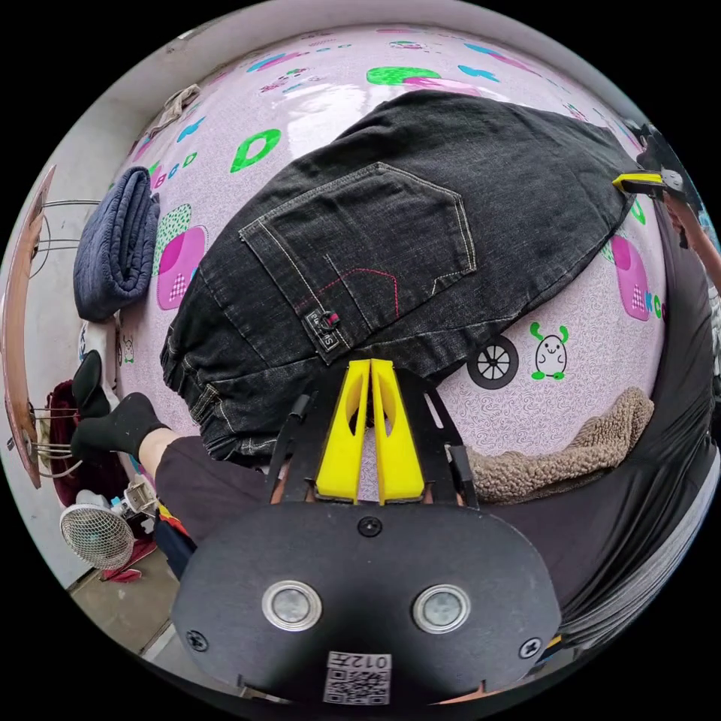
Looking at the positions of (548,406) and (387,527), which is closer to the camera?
(387,527)

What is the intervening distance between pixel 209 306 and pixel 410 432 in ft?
0.56

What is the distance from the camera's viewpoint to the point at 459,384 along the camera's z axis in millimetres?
161

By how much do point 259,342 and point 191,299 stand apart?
0.08 m

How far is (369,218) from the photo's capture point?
136mm

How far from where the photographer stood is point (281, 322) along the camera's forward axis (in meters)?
0.14

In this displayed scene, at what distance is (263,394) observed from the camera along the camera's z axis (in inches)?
6.05

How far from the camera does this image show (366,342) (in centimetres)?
14.5

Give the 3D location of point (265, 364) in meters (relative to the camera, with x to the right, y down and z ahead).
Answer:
(-0.076, -0.001, 0.150)

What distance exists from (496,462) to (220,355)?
240 mm

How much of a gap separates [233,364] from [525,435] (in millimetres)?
251

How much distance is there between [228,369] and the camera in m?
0.15

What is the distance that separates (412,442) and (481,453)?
12.8cm

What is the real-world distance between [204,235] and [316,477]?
26.4cm

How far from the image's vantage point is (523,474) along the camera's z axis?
13.1 centimetres

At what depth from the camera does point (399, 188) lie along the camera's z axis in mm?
129

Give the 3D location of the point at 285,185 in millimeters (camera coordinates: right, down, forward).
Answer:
(-65, -148, 128)

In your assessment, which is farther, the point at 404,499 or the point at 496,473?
the point at 496,473

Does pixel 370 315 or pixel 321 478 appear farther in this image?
pixel 370 315

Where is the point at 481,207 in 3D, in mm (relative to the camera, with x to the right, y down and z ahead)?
(82, -112, 111)

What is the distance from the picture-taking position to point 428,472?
6.6 cm
